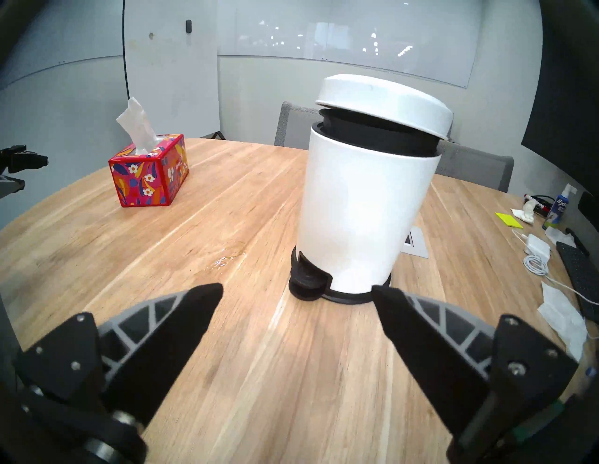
Operator: Pick the farther one: the spot at (219, 129) or the spot at (392, 144).
Robot: The spot at (219, 129).
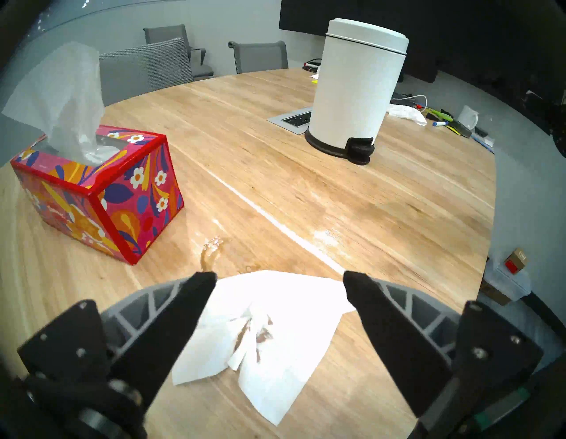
Operator: Pick the farther one: the spot at (278, 128) or the spot at (205, 257).
Robot: The spot at (278, 128).
